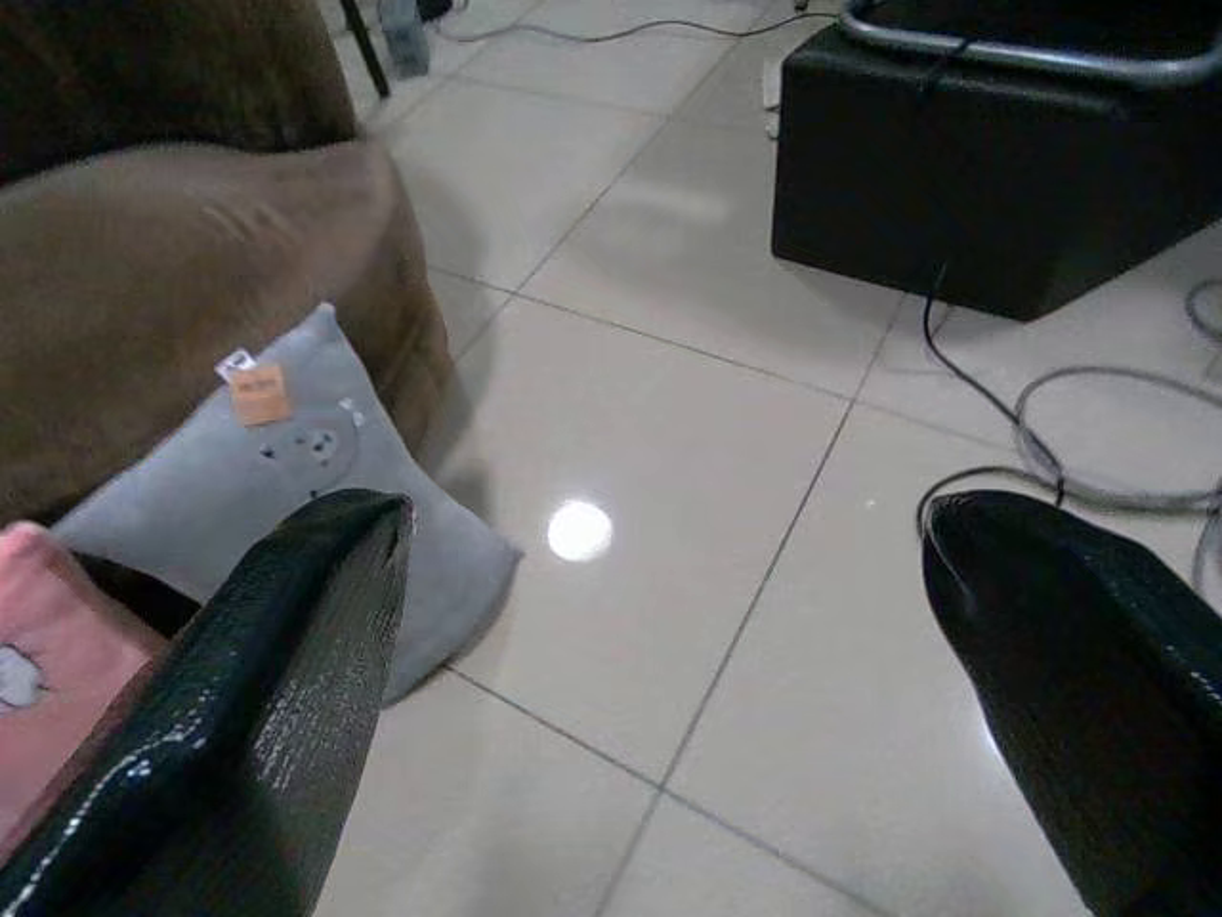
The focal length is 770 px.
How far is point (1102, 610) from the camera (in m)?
0.070
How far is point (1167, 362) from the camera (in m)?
1.014
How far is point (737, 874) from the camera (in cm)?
73.0
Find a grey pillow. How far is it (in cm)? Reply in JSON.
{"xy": [180, 516], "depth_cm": 63.3}
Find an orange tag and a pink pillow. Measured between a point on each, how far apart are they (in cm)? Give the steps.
Orange tag: at (260, 396), depth ≈ 65.3 cm
Pink pillow: at (86, 644), depth ≈ 67.3 cm
Gap across the image ≈ 26.6 cm
Depth gap = 67.3 - 65.3 = 2.0 cm
Total distance = √(gap across the image² + depth gap²) = √(26.6² + 2.0²) = 26.7 cm
